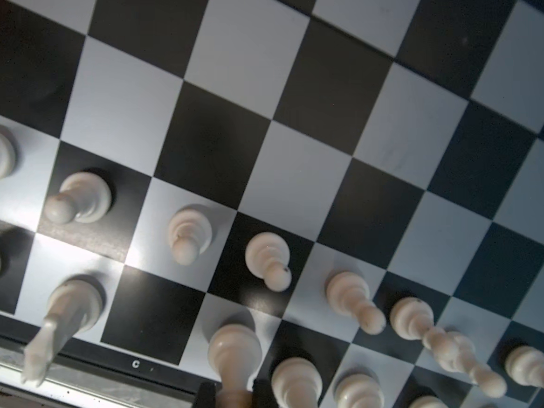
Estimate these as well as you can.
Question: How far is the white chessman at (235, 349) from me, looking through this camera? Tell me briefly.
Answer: Around 107 mm.

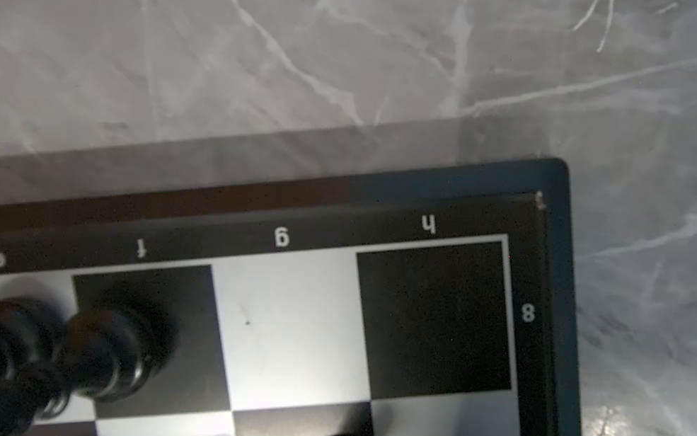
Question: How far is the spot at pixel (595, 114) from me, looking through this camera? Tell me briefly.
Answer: Around 104 mm.

